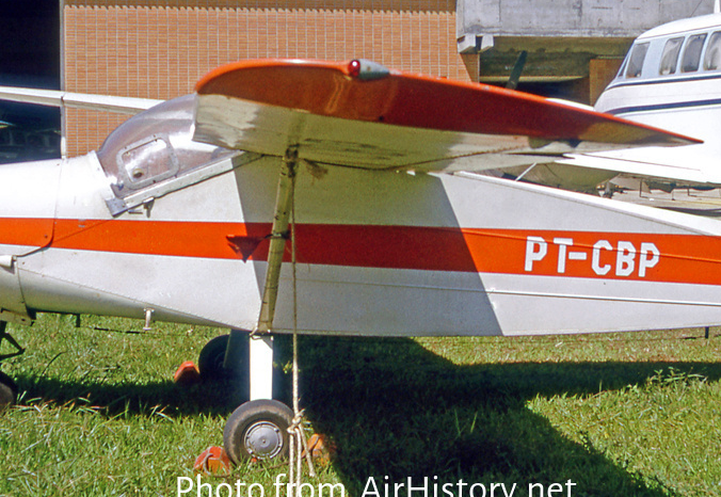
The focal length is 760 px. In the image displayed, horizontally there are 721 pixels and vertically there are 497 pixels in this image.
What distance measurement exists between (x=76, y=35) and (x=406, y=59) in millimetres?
8588

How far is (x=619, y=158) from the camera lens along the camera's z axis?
8.81 meters

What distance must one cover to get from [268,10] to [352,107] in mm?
18439

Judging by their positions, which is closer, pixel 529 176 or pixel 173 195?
pixel 173 195

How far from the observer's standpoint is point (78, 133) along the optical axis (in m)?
19.6

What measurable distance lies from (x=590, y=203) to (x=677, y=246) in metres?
0.67

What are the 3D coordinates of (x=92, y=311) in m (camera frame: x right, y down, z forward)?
(-1.47, 0.34, 4.22)

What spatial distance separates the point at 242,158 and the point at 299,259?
2.08ft

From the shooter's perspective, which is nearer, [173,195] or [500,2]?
[173,195]

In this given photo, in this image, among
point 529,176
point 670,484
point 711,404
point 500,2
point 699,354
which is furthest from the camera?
point 500,2

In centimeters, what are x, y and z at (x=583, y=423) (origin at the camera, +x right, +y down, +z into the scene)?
(134, 105, 460)

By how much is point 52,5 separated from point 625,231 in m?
32.6

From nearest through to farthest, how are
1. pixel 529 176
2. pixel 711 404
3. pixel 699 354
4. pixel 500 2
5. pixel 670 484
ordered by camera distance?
1. pixel 670 484
2. pixel 711 404
3. pixel 699 354
4. pixel 529 176
5. pixel 500 2

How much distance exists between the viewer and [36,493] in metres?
3.60

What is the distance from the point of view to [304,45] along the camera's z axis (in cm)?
1978

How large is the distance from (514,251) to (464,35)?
53.8ft

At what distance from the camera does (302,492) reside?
3.69 meters

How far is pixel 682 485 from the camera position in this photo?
3751 mm

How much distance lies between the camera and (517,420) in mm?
4624

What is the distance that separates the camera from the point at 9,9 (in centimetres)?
3338

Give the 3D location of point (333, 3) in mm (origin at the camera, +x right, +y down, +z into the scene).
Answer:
(-720, -6474, 19852)

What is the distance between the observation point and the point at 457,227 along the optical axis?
4368 mm

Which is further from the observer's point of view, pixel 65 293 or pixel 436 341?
pixel 436 341
